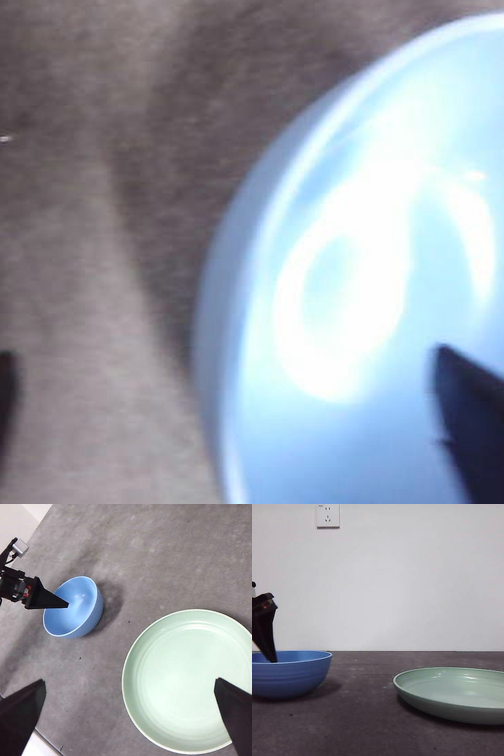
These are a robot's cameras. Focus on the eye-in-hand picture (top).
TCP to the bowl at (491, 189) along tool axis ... 6 cm
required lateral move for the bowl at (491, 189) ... right
